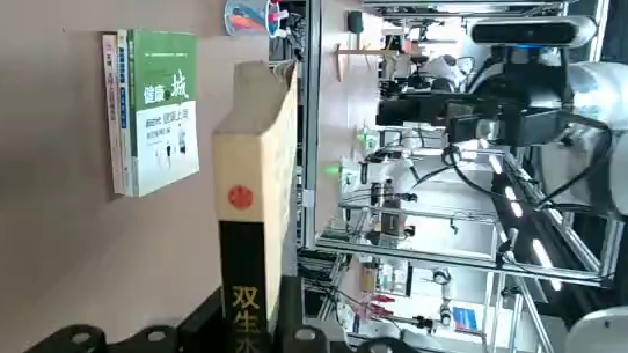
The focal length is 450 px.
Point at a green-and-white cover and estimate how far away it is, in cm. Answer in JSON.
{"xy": [162, 124], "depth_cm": 69.2}
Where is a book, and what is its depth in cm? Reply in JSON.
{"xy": [255, 138], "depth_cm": 9.4}
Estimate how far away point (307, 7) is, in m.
1.813
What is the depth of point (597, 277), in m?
1.809
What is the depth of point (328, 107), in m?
2.076
